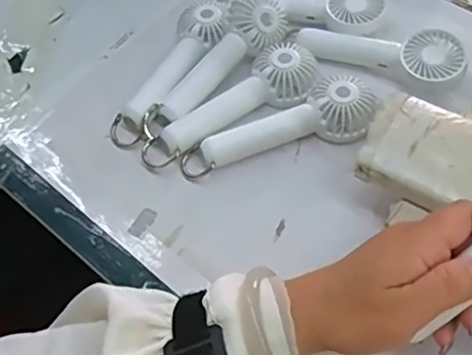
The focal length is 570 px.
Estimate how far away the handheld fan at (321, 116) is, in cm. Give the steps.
Endpoints: (182, 154), (376, 108)
Physical size ≈ 16.0 cm
Size in pixels = √((376 − 182)² + (154 − 108)²) = 199 px
Depth = focal length × physical size ÷ size in pixels = 570 × 16.0 ÷ 199 = 45.8 cm
